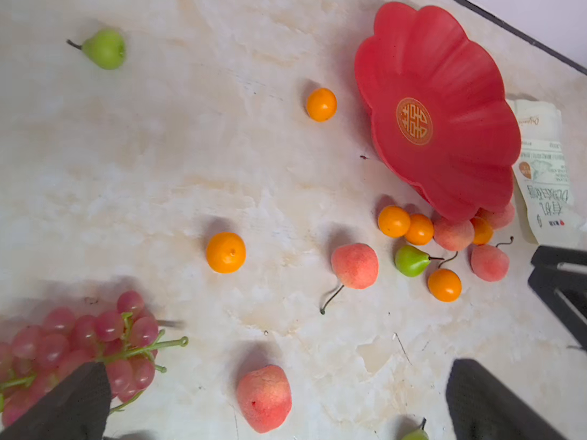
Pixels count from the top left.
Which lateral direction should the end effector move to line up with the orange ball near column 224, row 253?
Left
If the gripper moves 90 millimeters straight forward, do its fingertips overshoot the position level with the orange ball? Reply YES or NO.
NO
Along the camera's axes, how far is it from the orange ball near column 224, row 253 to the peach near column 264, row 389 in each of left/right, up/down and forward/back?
Right: 32 millimeters, down: 92 millimeters and back: 19 millimeters
